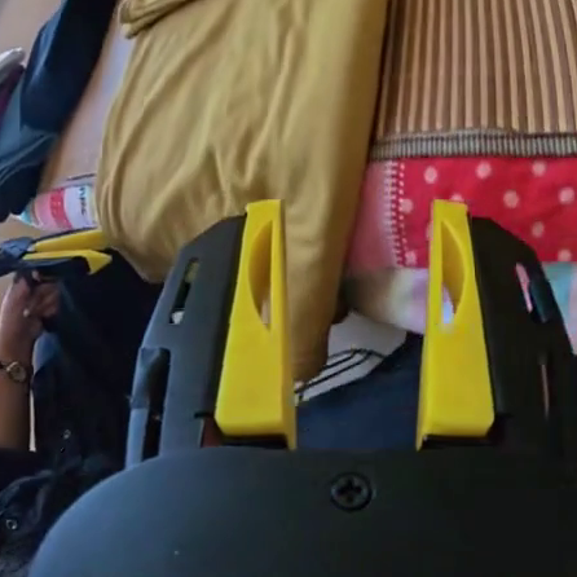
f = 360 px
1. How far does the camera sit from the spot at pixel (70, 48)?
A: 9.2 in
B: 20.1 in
B
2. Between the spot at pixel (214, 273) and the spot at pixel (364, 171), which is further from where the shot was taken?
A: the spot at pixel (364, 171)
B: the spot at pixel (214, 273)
A
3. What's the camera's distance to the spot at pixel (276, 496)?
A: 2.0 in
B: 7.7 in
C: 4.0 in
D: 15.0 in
A
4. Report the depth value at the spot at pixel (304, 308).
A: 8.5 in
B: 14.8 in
A
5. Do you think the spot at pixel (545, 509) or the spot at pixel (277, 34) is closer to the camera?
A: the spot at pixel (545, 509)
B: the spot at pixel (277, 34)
A
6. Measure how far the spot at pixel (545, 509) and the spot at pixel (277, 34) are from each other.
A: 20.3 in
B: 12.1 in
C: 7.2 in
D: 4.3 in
B
